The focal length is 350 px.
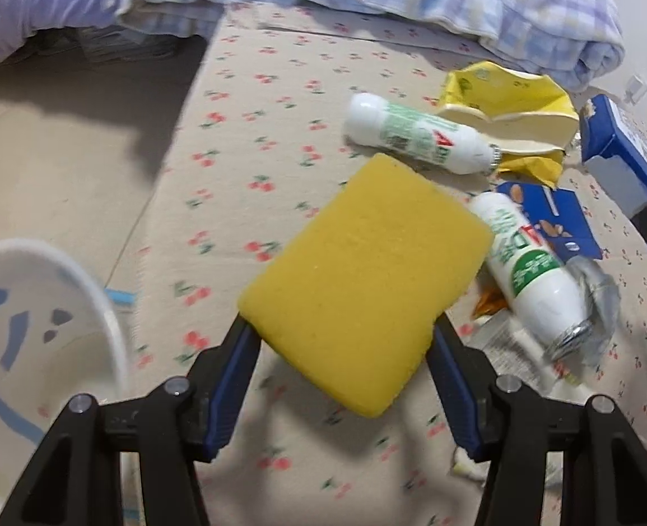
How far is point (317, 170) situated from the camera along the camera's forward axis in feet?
0.722

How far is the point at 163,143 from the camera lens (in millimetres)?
583

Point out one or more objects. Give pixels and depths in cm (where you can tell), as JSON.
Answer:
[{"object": "yellow sponge", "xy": [363, 282], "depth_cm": 11.1}, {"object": "cherry-print bed", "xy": [242, 113], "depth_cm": 23.0}, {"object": "white bin", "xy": [17, 355]}, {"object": "crumpled yellow paper box", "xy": [512, 113], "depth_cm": 24.4}]

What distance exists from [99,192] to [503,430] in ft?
2.140

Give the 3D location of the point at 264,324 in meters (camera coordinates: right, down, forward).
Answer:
(-0.018, 0.019, 0.104)

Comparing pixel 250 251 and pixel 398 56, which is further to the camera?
pixel 398 56

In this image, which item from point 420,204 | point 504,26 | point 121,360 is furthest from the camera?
point 504,26

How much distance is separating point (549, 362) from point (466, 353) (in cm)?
8.6

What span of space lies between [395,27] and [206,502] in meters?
0.438

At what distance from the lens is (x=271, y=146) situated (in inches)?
8.74

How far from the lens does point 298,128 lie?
9.19 inches

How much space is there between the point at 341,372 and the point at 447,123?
0.637 ft

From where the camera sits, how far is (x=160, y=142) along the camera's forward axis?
0.583m

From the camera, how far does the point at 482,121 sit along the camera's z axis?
25.6cm

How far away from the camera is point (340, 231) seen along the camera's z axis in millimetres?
119

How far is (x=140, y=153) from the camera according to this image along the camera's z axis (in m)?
0.566

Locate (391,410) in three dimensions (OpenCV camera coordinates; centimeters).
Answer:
(3.4, 7.6, 16.4)

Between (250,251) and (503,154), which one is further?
(503,154)
